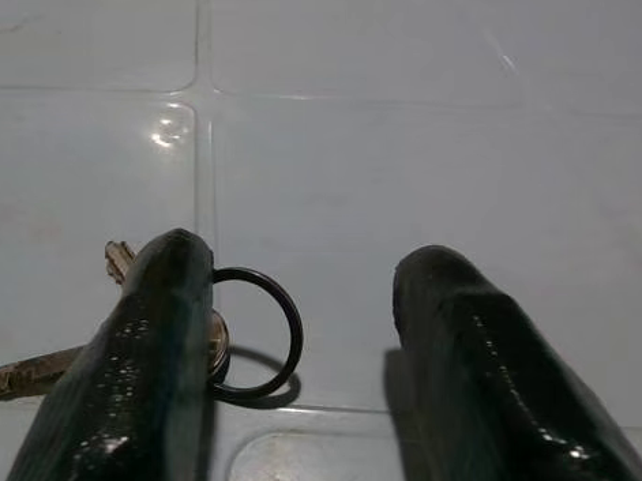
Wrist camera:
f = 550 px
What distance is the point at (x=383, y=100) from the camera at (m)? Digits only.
0.187
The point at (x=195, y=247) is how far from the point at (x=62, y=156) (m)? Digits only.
0.078
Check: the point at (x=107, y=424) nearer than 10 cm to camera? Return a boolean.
true
